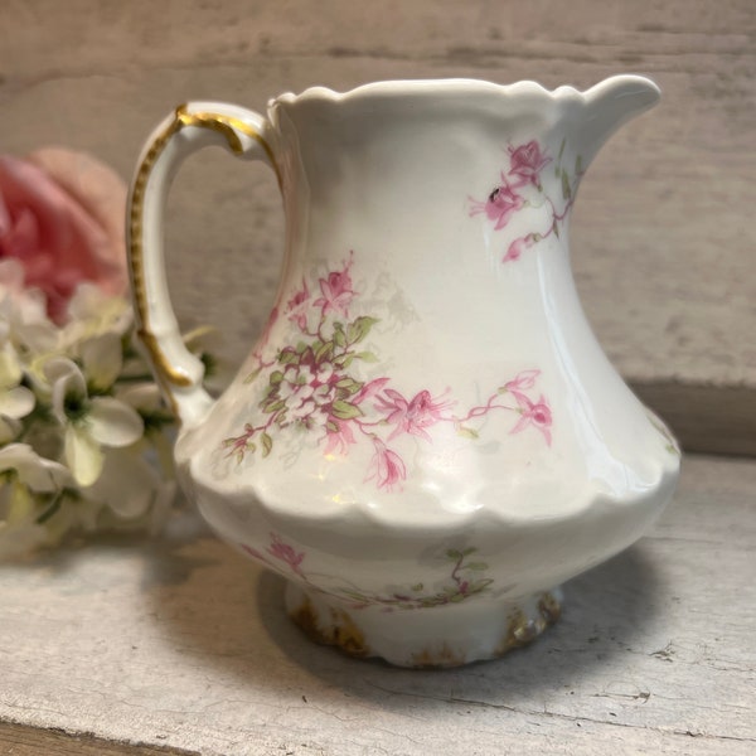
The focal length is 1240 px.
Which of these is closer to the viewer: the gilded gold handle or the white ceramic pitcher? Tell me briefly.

The nearer one is the white ceramic pitcher.

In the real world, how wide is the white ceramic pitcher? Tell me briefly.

It measures about 0.118 m.

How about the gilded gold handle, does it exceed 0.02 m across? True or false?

true

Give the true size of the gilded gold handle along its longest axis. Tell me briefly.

About 0.075 m.

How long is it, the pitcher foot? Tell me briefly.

Somewhere around 0.058 m.

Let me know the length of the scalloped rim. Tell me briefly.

Around 0.077 m, longest side.

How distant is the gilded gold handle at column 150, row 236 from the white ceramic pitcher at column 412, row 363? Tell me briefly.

It's about 0.079 m.

